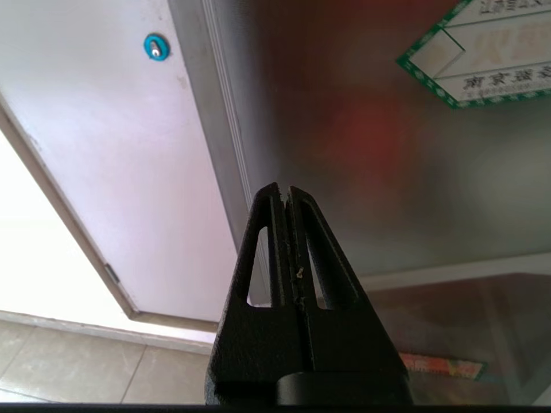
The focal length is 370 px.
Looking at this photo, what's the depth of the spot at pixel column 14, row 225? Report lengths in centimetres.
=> It's about 116.8 centimetres away.
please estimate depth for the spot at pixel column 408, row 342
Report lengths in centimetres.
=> 83.4 centimetres, roughly.
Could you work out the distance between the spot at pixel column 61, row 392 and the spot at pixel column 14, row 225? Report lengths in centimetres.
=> ~73.7 centimetres
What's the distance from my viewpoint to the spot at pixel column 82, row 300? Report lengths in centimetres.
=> 142.7 centimetres, roughly.
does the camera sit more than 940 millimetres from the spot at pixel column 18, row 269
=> yep
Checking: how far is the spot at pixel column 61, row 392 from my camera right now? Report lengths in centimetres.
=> It's roughly 143.5 centimetres from the lens.
